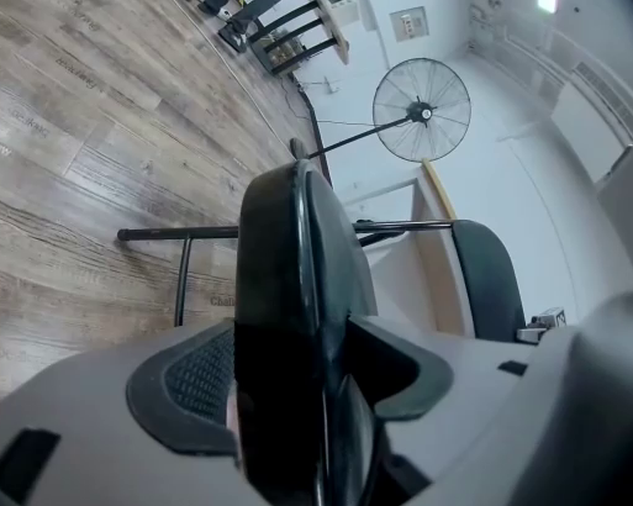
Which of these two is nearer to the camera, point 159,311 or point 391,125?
point 159,311

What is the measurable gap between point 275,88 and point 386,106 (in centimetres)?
108.4

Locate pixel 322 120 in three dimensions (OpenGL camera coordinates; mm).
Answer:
(138, 2034, -2460)

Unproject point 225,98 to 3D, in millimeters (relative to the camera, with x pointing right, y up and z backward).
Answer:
(-431, 752, -657)

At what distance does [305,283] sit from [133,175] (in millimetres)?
514

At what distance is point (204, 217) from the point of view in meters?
0.50

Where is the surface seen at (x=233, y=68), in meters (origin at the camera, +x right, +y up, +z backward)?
(-0.483, 1.132, -0.751)

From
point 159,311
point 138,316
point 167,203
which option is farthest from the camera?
point 167,203

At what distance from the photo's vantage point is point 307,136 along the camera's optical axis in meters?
2.01

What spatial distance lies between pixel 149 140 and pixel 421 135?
1.68m

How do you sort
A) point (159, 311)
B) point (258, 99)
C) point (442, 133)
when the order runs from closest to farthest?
point (159, 311), point (258, 99), point (442, 133)

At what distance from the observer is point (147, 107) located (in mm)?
310

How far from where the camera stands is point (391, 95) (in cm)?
103.5

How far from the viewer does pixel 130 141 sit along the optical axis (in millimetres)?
279

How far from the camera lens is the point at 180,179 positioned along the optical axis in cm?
42.9

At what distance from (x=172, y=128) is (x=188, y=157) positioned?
0.11 metres

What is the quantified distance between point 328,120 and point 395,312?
2686 millimetres

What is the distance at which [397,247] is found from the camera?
1629 millimetres

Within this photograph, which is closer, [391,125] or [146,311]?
[146,311]

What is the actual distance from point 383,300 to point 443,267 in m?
0.85

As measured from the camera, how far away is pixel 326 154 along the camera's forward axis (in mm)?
2269

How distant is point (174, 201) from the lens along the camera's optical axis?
406mm

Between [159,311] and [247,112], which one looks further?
[247,112]
